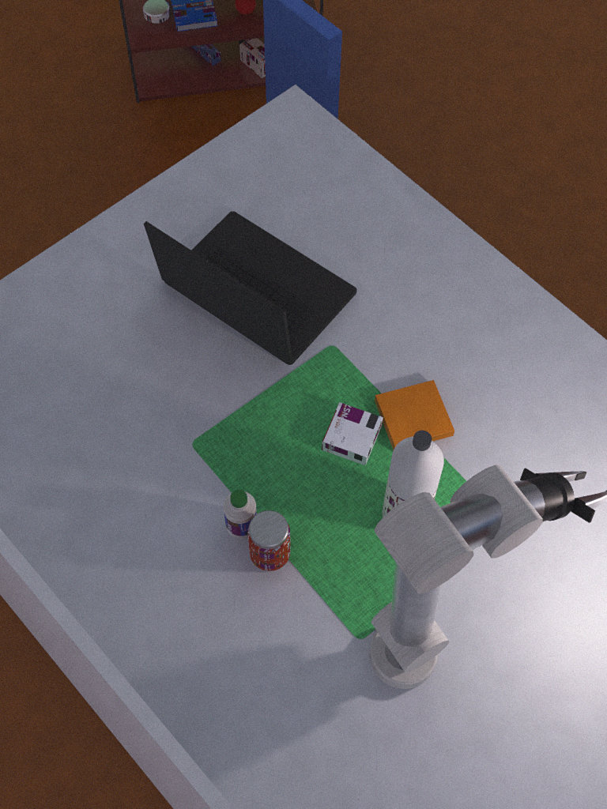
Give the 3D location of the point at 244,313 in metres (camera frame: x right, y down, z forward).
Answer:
(-0.114, -0.177, 2.149)

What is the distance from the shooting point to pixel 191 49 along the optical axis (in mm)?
3802

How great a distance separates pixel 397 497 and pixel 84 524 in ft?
1.933

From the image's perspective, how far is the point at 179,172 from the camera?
8.077 ft

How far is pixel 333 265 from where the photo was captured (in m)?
2.344

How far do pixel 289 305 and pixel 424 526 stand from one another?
0.970 meters

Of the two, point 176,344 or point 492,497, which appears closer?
point 492,497

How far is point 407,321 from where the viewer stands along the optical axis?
2277 mm

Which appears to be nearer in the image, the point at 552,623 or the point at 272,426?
the point at 552,623

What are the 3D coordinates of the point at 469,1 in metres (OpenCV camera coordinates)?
(0.594, -1.437, 3.946)

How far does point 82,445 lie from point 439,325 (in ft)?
2.485

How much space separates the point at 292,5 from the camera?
282.0cm

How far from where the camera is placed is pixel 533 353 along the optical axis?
2.242 meters

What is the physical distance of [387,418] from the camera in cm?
213.9

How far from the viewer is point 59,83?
12.277 ft

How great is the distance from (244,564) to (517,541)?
24.88 inches

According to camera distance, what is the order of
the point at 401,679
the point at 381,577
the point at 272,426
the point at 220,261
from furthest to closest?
the point at 220,261 > the point at 272,426 > the point at 381,577 > the point at 401,679
